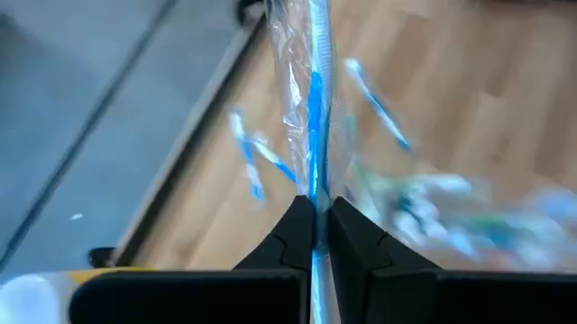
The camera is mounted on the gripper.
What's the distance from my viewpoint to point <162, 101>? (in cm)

The depth is 163.8 centimeters.

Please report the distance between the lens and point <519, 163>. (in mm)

I'd estimate 425 millimeters.

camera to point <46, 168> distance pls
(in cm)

Somewhere near 167.7 centimeters.

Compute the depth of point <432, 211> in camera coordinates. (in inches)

It's 16.9 inches away.

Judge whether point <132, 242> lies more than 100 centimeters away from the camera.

no

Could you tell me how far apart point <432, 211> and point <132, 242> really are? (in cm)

Just about 49.0 centimeters.

